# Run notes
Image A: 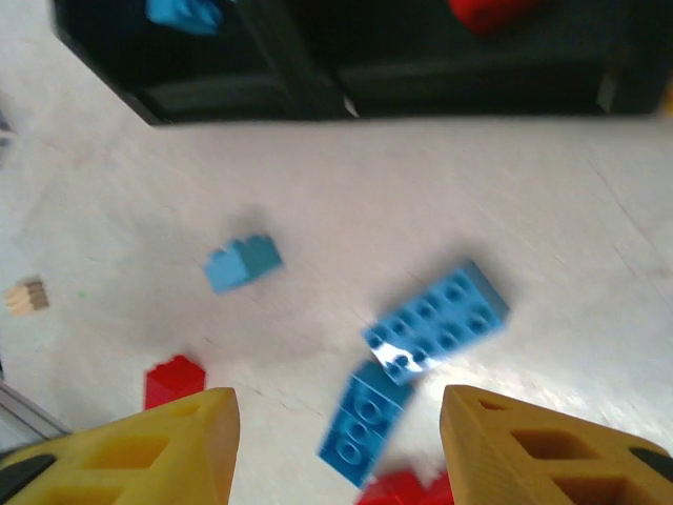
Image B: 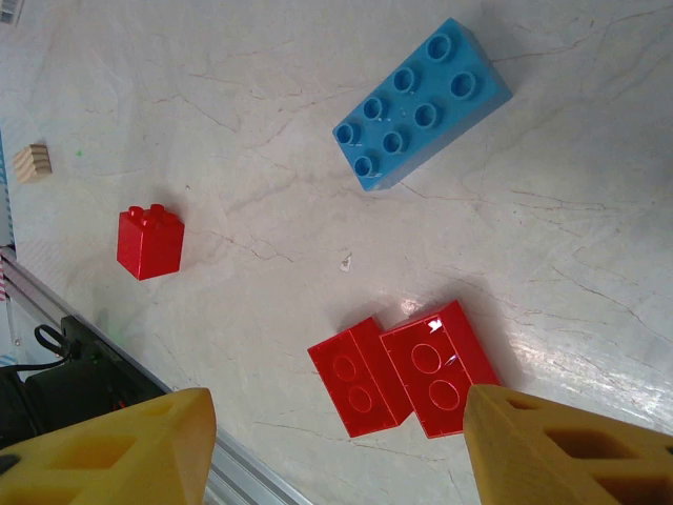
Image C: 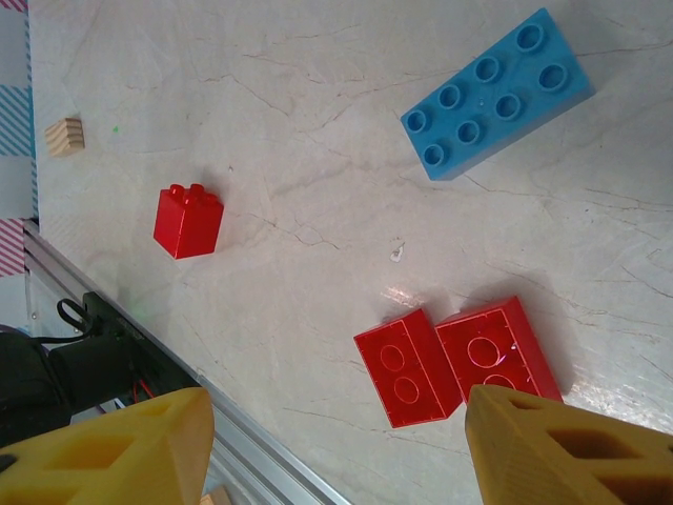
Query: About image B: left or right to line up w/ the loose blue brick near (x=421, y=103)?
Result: right
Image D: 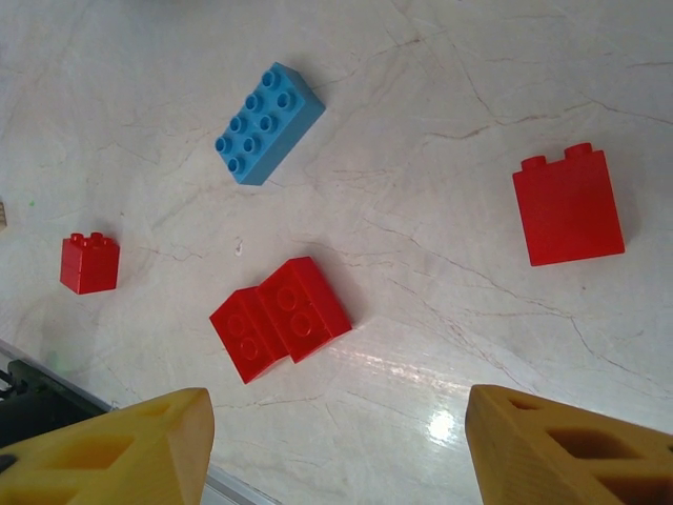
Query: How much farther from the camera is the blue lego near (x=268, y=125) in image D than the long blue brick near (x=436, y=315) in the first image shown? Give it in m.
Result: 0.039 m
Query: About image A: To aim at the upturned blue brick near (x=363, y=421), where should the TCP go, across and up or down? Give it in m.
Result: right 0.015 m, then down 0.104 m
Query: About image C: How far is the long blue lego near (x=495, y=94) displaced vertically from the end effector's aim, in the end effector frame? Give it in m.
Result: up 0.058 m
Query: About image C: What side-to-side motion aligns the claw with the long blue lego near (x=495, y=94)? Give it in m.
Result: right 0.058 m
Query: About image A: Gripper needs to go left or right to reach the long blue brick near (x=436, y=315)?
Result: right
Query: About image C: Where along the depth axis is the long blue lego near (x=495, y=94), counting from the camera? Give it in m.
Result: 0.151 m
